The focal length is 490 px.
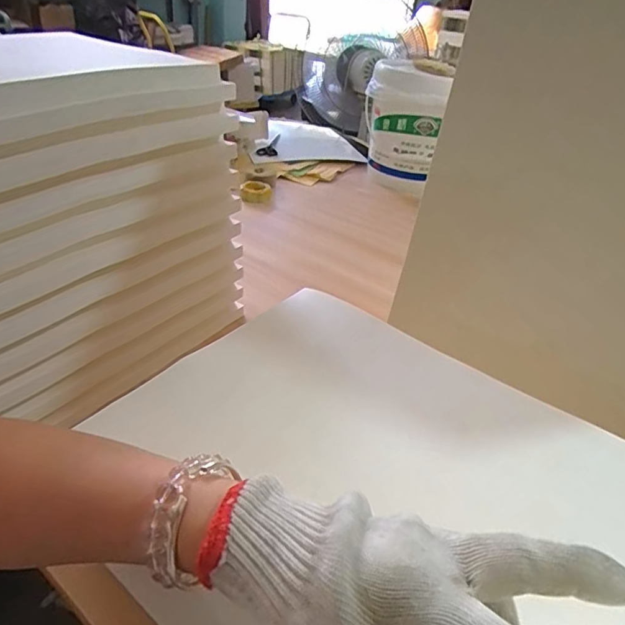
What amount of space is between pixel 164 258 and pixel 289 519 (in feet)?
1.250

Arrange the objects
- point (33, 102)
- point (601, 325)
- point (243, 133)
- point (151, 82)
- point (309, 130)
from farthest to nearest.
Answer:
1. point (309, 130)
2. point (243, 133)
3. point (601, 325)
4. point (151, 82)
5. point (33, 102)

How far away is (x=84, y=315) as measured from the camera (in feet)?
1.568

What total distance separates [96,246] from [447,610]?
0.416 meters

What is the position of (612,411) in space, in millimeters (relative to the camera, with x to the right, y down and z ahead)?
(318, 104, 523)

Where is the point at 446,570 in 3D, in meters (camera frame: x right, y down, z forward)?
(0.054, 0.104, 0.202)

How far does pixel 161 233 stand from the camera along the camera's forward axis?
0.515 meters

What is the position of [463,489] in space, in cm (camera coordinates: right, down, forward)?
(9.8, 11.4, 32.0)

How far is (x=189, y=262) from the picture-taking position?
1.874 feet

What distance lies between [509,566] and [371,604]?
6.0cm

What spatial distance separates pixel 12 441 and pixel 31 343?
0.684 feet

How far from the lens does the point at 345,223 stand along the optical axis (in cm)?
102.5

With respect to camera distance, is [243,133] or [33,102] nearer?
[33,102]

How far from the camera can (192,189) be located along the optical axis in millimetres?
531

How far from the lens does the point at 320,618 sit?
0.193 m

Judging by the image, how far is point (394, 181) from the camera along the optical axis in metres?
1.167

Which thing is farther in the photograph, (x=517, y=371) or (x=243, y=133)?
(x=243, y=133)

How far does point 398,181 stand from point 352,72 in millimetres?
484

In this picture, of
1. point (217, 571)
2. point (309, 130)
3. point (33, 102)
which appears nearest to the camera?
point (217, 571)

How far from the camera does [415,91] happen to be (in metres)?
1.028

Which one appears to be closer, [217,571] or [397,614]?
[397,614]

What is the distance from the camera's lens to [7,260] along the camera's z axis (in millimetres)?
399

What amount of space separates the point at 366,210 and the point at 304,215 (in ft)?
0.503
